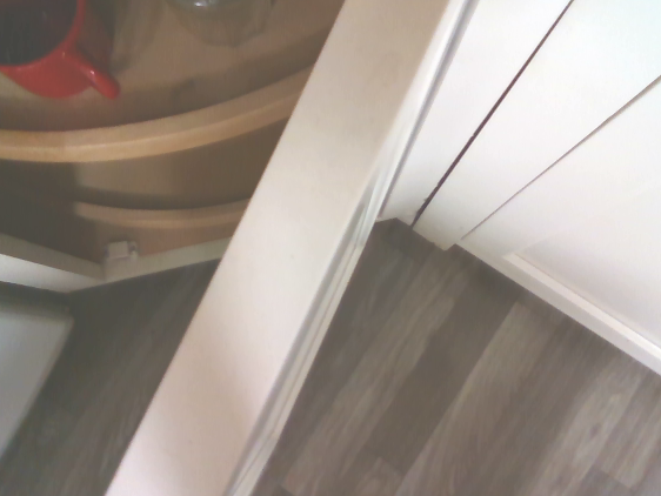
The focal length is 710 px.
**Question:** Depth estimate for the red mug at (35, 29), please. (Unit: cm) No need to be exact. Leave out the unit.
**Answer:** 52

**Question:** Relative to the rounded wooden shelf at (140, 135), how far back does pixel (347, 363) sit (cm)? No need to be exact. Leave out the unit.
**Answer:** 44

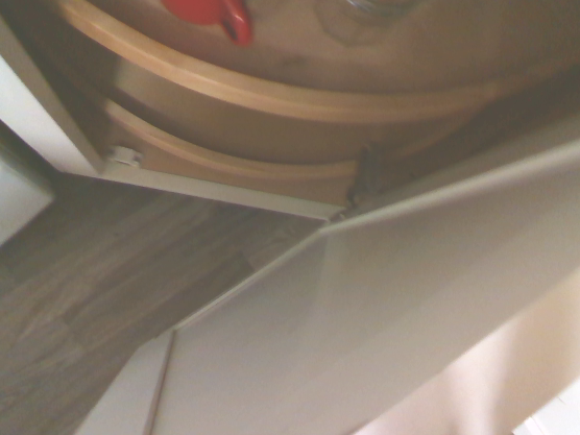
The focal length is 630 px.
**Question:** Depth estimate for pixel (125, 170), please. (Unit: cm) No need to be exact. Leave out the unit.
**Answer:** 81

